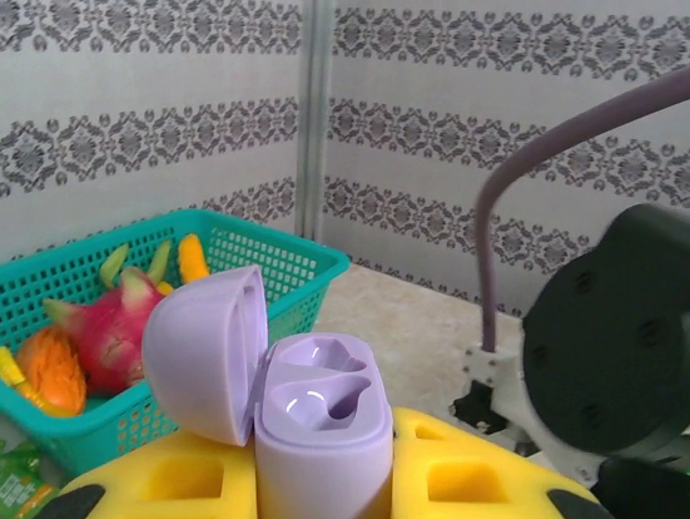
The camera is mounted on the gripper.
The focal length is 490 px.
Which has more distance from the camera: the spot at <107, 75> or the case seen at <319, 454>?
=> the spot at <107, 75>
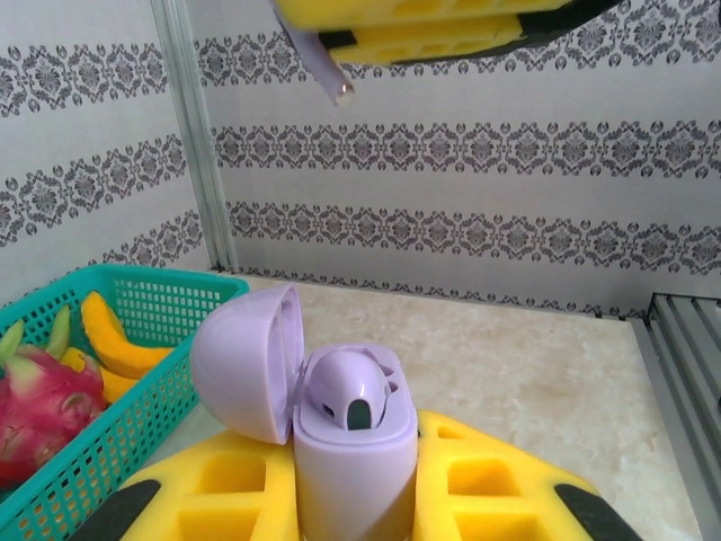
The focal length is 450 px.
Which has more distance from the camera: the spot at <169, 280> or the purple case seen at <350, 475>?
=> the spot at <169, 280>
